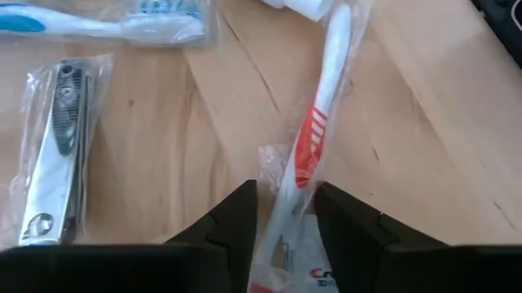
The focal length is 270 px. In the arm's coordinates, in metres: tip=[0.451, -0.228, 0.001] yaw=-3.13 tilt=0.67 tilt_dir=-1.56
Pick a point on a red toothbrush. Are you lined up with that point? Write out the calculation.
Red toothbrush: at (316, 122)
Spot straight below the gripper: (287, 194)
Gap right in the image ≈ 0.009 m
Gap up in the image ≈ 0.024 m
Image right, in the arm's axes = (cos(yaw), sin(yaw)) = (cos(-3.13), sin(-3.13)) = (-1.000, -0.012)
Image up, in the arm's axes = (-sin(yaw), cos(yaw)) = (0.012, -1.000)
Move = gap right × image right + gap up × image up = 0.009 × (-1.000, -0.012) + 0.024 × (0.012, -1.000) = (-0.009, -0.024) m
Target = tip + move = (0.451, -0.228) + (-0.009, -0.024) = (0.442, -0.252) m
Distance to move = √((-0.009)² + (-0.024)²) = 0.026 m
Lined up (within 0.02 m)? 0.026 ≥ 0.02, so no
